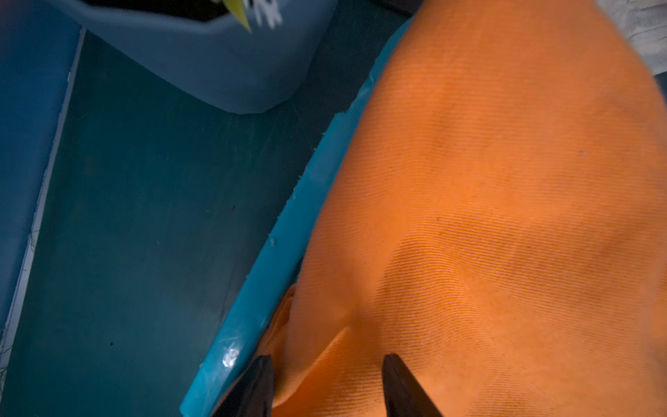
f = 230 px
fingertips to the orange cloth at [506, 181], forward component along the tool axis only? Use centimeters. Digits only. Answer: 2.7
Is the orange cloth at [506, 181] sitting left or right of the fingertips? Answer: right
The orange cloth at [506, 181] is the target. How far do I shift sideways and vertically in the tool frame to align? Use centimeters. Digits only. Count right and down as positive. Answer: [7.1, -5.8]
